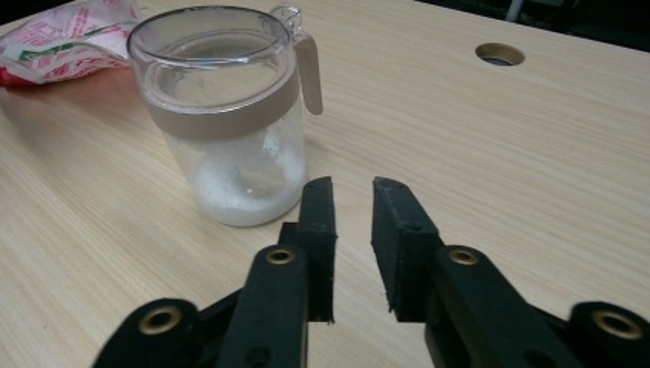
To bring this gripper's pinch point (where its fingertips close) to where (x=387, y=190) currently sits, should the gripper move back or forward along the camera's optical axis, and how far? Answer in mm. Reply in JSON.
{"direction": "back", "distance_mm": 23}

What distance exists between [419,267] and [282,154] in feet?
0.42

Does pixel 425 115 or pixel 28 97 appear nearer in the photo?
pixel 425 115

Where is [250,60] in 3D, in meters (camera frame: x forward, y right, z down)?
(0.144, -0.032, -0.054)

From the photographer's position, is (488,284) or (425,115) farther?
(425,115)

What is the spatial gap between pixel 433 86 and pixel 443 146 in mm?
83

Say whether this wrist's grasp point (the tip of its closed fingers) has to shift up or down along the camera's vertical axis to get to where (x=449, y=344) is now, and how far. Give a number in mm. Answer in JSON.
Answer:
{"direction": "down", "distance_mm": 24}

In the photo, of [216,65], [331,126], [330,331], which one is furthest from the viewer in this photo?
[331,126]

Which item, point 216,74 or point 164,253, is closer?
point 216,74

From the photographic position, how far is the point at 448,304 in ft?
0.20

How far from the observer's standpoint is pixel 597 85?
30.8 cm

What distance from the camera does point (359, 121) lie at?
0.920ft

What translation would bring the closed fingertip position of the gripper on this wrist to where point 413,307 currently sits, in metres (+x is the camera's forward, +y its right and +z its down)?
(-0.036, 0.011, 0.022)

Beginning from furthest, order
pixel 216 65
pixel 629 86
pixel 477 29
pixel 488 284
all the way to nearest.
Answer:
pixel 477 29, pixel 629 86, pixel 216 65, pixel 488 284

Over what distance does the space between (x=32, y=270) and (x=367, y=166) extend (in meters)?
0.22

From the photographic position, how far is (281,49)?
155mm

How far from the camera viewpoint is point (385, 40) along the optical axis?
37.5 centimetres

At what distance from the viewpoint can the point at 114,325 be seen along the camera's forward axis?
0.577 feet

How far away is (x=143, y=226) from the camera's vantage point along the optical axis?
217 millimetres

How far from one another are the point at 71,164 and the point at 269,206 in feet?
0.57

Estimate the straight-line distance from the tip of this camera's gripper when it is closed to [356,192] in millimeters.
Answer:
119

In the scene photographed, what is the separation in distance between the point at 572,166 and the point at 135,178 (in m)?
0.32

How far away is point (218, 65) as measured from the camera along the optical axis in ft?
0.46

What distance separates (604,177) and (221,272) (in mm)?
267

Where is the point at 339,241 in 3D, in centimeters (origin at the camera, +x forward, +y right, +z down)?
(20.6, 0.9, 3.6)

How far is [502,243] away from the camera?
202 mm

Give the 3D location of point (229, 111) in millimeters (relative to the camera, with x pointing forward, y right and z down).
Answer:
(154, -44, -33)
